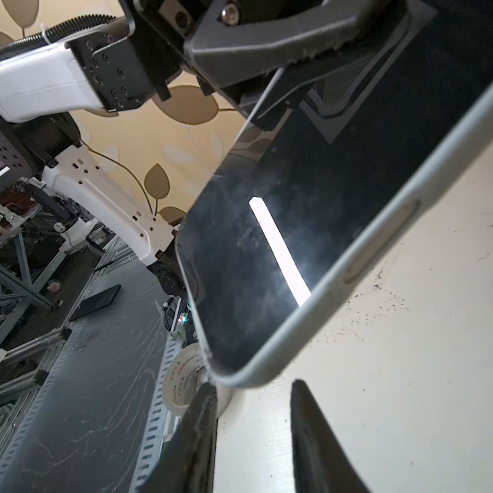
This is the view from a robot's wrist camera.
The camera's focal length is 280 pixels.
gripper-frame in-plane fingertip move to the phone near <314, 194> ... 1.9 cm right / 6.4 cm up.
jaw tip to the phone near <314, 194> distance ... 6.7 cm.
